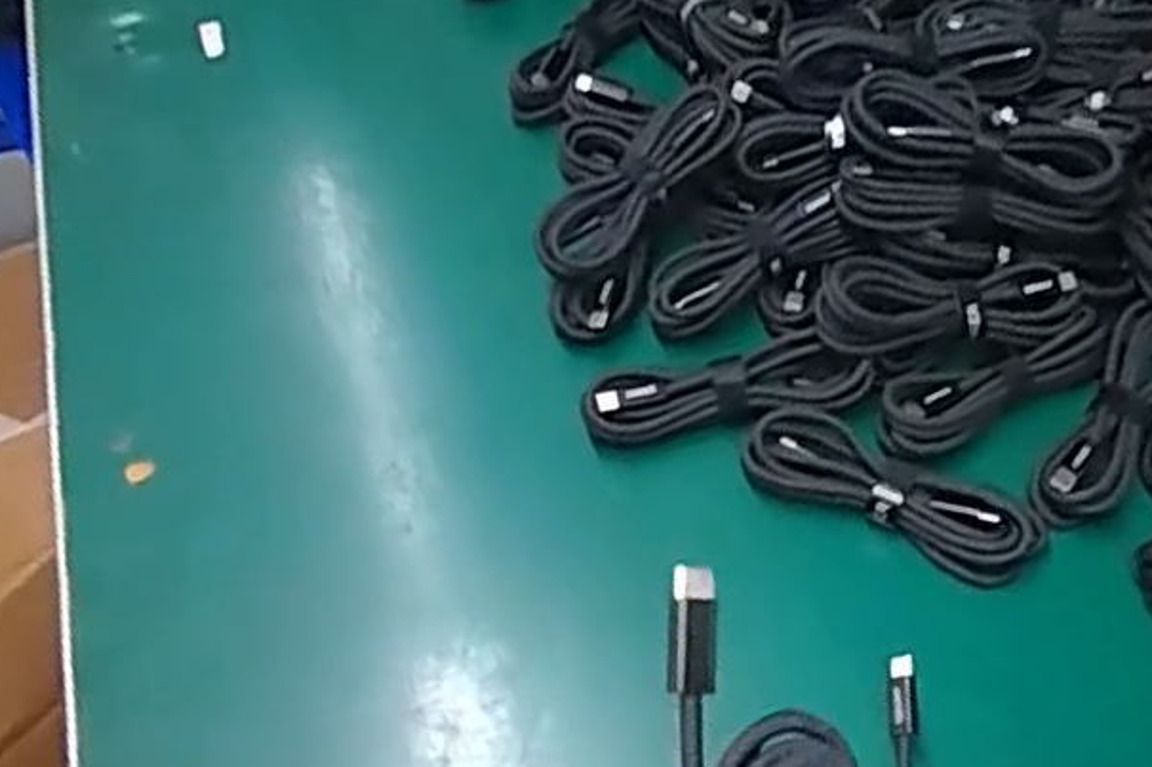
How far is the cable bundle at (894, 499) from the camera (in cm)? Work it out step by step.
Opposite edges: (748, 432), (1033, 561)
Physical span ≈ 11.7 cm
Span in the image = sqrt((1033 - 748)^2 + (561 - 432)^2) = 313 px
Focal length ≈ 1250 px
Depth = focal length * physical span / span in the image = 1250 * 11.7 / 313 = 46.7 cm
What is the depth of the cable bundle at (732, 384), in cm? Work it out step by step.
Opposite edges: (584, 423), (877, 368)
Physical span ≈ 11.7 cm
Span in the image = sqrt((877 - 584)^2 + (423 - 368)^2) = 298 px
Depth = focal length * physical span / span in the image = 1250 * 11.7 / 298 = 49.1 cm
